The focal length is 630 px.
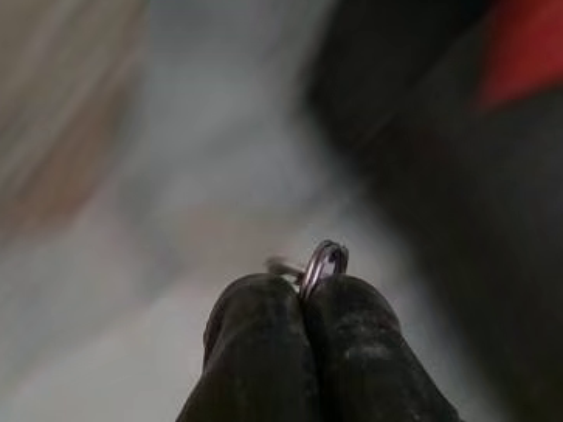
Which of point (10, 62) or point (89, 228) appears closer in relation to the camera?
point (10, 62)

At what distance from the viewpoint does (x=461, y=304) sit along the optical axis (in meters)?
0.834

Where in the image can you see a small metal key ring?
(323, 266)

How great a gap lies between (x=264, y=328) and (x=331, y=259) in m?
0.033

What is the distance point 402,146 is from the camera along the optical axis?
857 millimetres

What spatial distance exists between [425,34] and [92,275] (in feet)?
1.766

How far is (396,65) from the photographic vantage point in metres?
0.855

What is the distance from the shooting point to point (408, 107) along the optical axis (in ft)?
2.765

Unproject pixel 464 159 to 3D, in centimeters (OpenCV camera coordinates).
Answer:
(22.8, -6.5, 81.4)

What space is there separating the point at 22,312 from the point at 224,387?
30.68 inches

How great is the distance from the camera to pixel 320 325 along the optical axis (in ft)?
0.261

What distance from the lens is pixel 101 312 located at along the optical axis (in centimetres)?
81.1

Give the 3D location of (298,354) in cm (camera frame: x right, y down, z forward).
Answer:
(0.2, 1.6, 7.0)

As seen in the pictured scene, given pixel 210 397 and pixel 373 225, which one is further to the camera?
pixel 373 225

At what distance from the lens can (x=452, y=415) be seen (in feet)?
0.216

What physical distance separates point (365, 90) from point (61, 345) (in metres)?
0.524

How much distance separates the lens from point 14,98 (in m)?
0.395

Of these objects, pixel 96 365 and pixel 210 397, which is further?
pixel 96 365
